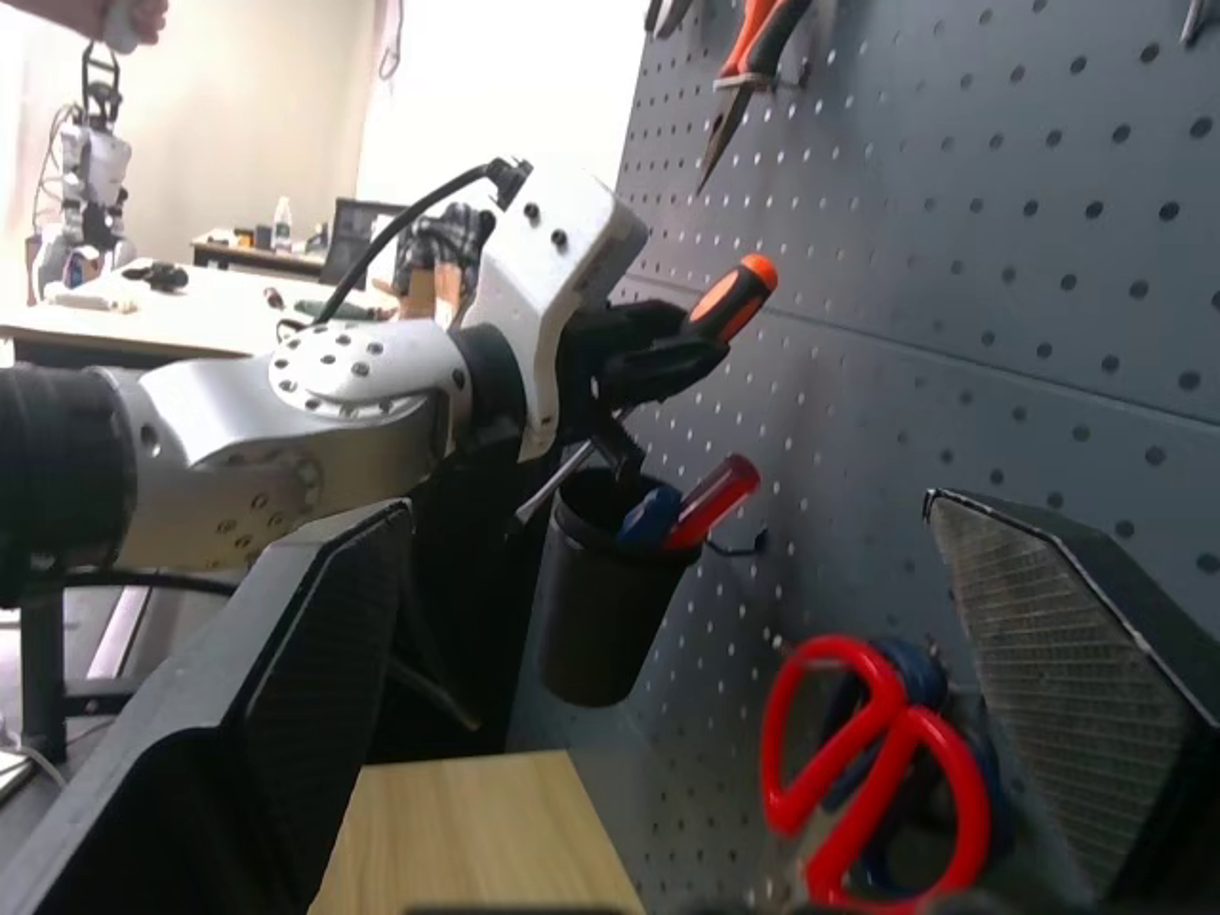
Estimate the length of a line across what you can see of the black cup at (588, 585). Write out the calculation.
Actual size: about 6.9 cm
Edge pixels: (540, 576), (667, 602)
Size in the image = sqrt((667 - 540)^2 + (602 - 576)^2) = 130 px
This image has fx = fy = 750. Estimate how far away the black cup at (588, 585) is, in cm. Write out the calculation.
Distance = focal length * actual size / size in the image = 750 * 6.9 / 130 = 39.8 cm
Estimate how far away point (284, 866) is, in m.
0.07
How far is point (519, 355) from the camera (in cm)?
28.1
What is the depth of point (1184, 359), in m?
0.21
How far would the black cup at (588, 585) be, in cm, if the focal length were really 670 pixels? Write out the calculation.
Distance = focal length * actual size / size in the image = 670 * 6.9 / 130 = 35.6 cm
